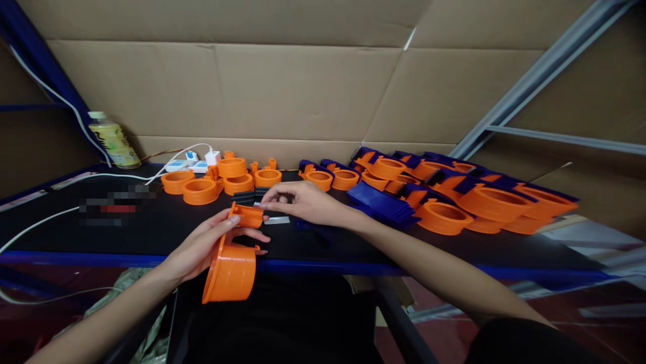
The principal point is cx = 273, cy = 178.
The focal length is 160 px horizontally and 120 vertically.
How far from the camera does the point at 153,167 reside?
20.67 inches

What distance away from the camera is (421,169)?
0.445 metres

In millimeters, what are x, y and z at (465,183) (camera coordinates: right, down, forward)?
(439, 16, 369)

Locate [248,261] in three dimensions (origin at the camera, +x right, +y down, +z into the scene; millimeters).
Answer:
(-31, 136, 200)

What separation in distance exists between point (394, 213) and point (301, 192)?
24.5cm

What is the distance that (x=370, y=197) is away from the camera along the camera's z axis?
380 mm

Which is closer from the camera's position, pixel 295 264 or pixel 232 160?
pixel 295 264

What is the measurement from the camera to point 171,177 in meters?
0.396

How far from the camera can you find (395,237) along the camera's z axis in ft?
0.711

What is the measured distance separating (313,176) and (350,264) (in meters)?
0.270

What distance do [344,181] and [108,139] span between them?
66.0cm

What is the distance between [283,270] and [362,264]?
0.525 feet

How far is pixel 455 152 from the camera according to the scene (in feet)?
1.669

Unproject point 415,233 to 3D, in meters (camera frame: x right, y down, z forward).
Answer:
(0.303, 0.154, 0.345)

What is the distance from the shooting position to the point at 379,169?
44.5 centimetres

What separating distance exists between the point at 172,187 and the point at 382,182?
1.816ft

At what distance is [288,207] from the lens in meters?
0.239

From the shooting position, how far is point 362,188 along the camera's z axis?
40.0cm

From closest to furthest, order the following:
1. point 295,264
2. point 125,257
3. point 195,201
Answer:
1. point 295,264
2. point 195,201
3. point 125,257

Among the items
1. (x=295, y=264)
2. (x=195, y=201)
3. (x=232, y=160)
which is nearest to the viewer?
(x=295, y=264)

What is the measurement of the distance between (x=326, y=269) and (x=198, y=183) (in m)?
0.355
